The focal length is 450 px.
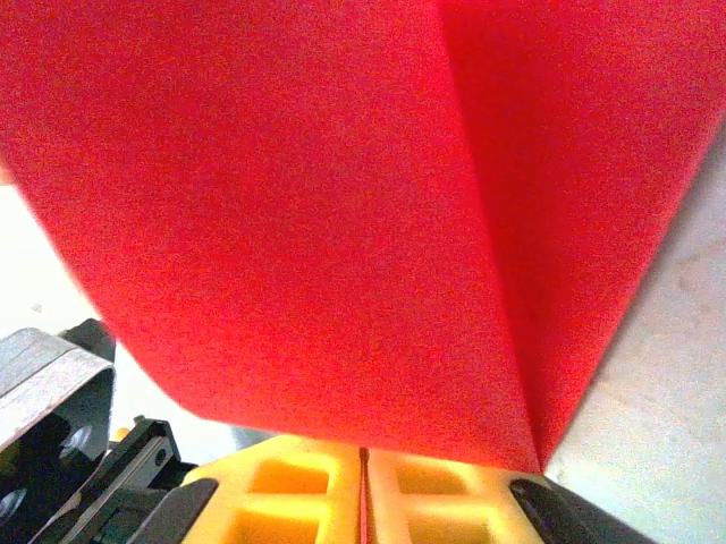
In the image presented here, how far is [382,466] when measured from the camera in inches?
2.68

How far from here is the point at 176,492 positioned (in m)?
0.061

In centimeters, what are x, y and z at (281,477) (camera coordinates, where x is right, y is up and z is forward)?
(-1.3, -3.4, 7.2)

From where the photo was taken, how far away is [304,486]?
0.073m

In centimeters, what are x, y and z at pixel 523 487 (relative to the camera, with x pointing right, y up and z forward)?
(2.3, -3.0, 6.2)

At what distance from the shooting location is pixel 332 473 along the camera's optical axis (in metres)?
0.068

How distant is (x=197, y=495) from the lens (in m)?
0.060

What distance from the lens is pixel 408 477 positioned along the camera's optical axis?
71 mm

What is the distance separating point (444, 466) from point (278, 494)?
0.027m

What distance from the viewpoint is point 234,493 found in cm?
6.1

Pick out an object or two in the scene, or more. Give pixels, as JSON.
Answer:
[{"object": "paper", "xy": [342, 204]}]

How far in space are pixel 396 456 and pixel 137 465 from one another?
0.138m

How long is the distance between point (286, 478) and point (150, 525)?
0.023m

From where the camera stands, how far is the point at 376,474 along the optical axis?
6.6 centimetres
